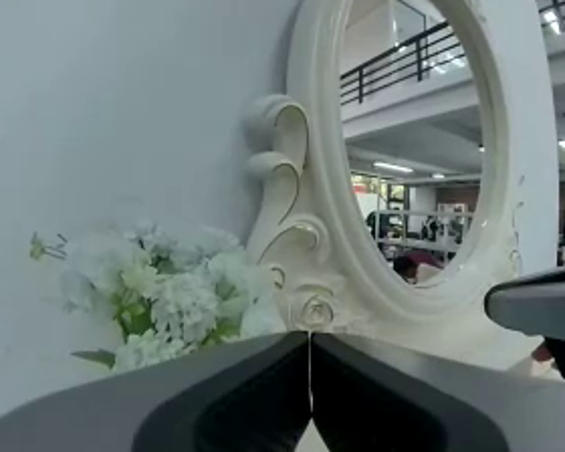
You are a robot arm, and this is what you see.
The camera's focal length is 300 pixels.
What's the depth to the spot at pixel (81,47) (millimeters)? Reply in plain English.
The z-distance from the camera to the spot at pixel (81,47) is 248 mm.
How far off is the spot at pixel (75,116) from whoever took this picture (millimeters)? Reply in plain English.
Looking through the camera, the spot at pixel (75,116) is about 257 mm away.
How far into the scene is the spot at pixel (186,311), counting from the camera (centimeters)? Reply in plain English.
From the lens, the spot at pixel (186,311) is about 17.4 cm away.
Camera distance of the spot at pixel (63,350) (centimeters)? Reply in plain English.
Relative to the camera, the spot at pixel (63,350) sits at a depth of 27.0 cm.
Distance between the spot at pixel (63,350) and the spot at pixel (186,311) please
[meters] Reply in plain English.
Measured point to point, the spot at pixel (63,350) and the spot at pixel (186,311) are 0.205 m apart.
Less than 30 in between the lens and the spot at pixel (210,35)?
yes
